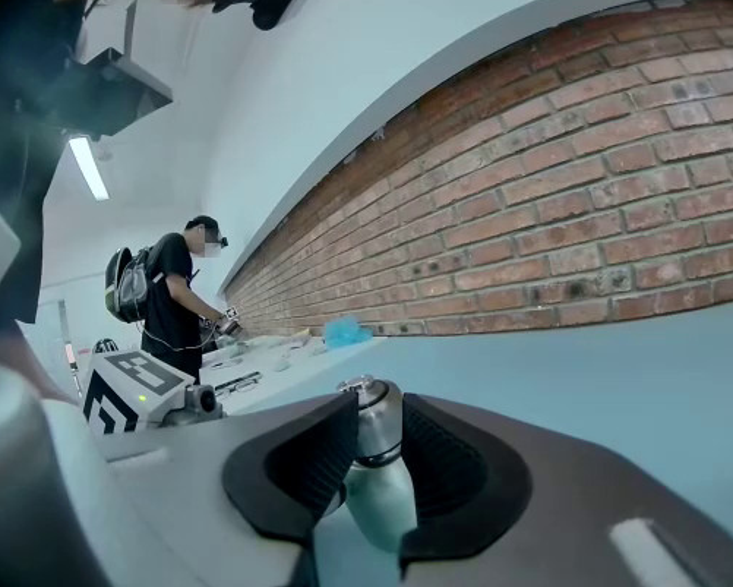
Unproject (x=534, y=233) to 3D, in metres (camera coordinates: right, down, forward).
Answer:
(0.354, -0.128, 0.387)

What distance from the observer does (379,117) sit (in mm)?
521

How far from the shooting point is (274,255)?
1.371 metres

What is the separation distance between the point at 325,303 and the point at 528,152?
0.925 m

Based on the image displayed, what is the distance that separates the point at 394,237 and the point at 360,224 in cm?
15.9

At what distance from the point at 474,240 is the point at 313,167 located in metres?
0.592

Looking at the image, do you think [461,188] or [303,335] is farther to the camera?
[303,335]

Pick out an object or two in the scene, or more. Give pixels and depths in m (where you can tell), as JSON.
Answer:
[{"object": "person", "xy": [180, 297]}, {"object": "lid", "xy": [372, 414], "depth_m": 0.121}]

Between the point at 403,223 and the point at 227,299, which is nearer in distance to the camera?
the point at 403,223

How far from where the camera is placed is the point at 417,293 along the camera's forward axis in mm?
644

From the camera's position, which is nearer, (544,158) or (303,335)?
(544,158)

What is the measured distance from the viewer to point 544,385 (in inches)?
10.02

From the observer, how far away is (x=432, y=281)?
599mm

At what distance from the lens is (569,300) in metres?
0.357

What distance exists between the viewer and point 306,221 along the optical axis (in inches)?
39.87

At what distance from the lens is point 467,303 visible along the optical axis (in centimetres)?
53.6

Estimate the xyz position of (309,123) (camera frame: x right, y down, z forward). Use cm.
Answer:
(-20.6, -58.8, 65.2)

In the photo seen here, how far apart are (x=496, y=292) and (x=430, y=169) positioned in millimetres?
360
